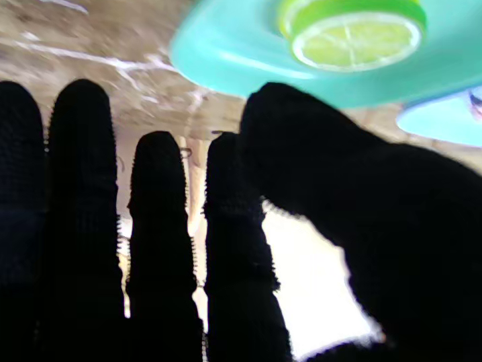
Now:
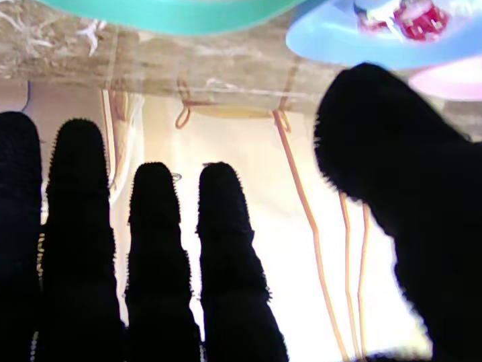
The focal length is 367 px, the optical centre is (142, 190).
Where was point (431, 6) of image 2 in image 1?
out of view
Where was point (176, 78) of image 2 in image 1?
hidden
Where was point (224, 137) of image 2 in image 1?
hidden
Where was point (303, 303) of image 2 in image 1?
out of view
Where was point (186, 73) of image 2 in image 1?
hidden
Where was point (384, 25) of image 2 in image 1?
out of view
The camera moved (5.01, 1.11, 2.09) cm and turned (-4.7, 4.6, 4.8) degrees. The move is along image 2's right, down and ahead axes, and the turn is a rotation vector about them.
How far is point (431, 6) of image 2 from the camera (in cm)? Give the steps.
Same point in image 1: out of view, so can't triangulate
Depth ≈ 17.5 cm
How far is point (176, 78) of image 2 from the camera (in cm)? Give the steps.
Same point in image 1: hidden, so can't triangulate
Depth ≈ 35.9 cm
